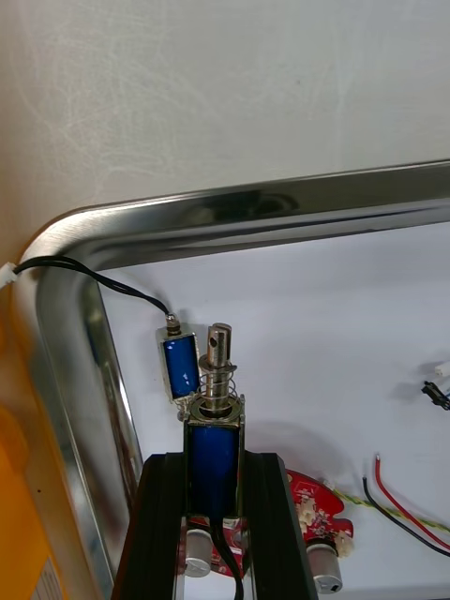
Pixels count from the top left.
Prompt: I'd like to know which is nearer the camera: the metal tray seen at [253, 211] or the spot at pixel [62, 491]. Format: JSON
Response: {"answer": "metal tray seen at [253, 211]"}

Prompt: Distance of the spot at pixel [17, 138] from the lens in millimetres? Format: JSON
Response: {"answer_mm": 147}

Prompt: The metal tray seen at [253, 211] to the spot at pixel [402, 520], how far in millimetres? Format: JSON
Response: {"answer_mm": 183}

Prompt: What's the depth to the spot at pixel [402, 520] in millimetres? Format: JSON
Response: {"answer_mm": 190}

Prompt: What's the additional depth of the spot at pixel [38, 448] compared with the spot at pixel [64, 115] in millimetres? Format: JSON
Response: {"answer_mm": 41}

